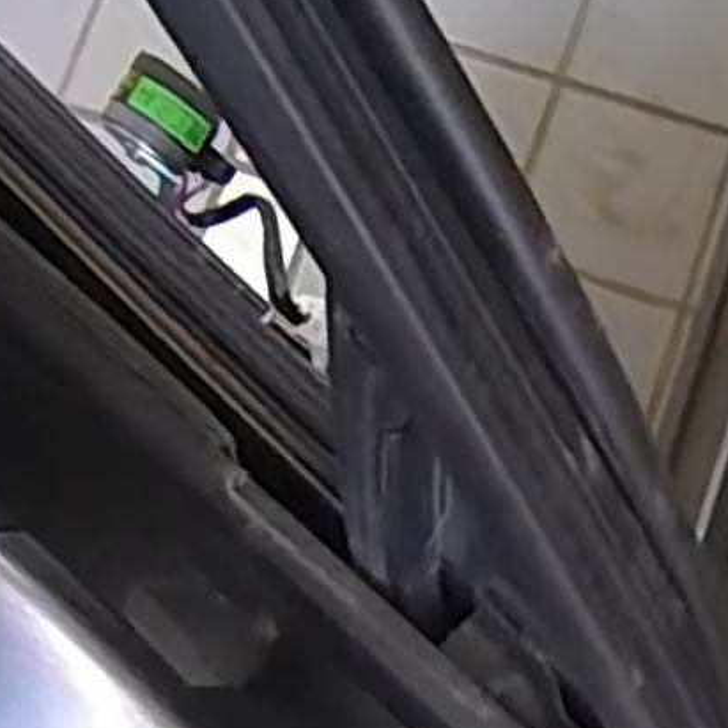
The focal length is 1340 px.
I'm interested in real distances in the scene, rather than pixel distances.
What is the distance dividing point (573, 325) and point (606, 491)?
0.034 meters

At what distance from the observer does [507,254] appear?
25.9cm

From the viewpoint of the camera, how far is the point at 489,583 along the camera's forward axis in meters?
0.356

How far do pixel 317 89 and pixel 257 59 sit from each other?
12 mm

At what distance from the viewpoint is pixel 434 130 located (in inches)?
9.88

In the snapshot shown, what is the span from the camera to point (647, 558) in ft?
0.905

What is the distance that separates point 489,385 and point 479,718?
0.444 ft

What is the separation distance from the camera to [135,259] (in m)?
0.415

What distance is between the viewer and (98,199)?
1.384 feet

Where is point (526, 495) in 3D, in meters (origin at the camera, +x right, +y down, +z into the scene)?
(0.032, 0.026, 0.261)

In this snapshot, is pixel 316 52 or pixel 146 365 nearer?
pixel 316 52

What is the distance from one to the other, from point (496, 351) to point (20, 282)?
17.3 centimetres

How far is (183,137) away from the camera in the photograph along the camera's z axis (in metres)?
0.433

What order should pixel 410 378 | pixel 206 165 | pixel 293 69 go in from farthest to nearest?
pixel 206 165 > pixel 410 378 > pixel 293 69

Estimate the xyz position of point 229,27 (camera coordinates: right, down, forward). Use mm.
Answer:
(-23, -57, 231)

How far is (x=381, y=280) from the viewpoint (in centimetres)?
24.6

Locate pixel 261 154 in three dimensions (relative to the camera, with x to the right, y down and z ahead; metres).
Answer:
(-0.019, -0.038, 0.246)

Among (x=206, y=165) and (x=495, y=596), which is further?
(x=206, y=165)

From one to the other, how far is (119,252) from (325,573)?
0.405ft

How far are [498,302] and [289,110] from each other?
55 mm

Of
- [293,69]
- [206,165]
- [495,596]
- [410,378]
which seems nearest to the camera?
[293,69]

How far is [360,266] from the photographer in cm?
24.7

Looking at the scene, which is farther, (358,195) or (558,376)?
(558,376)
